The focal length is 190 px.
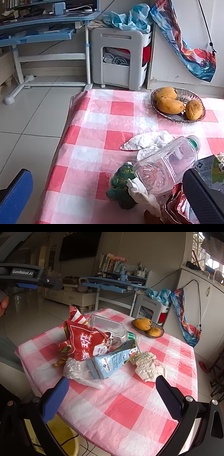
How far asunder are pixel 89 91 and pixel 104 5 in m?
1.04

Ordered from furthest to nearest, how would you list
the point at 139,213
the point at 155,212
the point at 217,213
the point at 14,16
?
the point at 14,16 > the point at 139,213 > the point at 155,212 > the point at 217,213

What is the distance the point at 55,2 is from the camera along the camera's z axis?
46.18 inches

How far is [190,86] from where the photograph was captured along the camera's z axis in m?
1.35

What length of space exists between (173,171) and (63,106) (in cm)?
109.0

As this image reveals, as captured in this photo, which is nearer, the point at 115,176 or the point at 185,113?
the point at 115,176

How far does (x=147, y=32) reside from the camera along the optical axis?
43.05 inches

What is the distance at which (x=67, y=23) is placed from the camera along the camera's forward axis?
38.49 inches

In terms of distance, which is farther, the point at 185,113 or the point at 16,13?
the point at 16,13

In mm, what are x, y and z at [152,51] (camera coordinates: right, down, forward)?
(279, -413, 1212)

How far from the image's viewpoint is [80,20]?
922 millimetres

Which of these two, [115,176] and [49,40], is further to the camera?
[49,40]

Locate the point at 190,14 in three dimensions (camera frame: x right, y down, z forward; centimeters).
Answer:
(51.1, -63.9, 102.3)

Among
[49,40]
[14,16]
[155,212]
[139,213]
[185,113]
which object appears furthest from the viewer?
[14,16]

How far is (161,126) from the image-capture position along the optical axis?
41.2 centimetres

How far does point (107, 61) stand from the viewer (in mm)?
1264

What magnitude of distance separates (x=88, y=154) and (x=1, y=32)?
1.09m

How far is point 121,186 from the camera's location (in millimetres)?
241

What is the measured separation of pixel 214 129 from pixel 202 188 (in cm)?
37.9

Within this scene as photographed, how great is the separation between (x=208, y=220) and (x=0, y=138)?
44.25 inches

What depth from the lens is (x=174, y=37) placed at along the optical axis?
108.7 cm

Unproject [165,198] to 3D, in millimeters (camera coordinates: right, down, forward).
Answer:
(71, 113, 220)

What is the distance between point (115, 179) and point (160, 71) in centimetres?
116.9
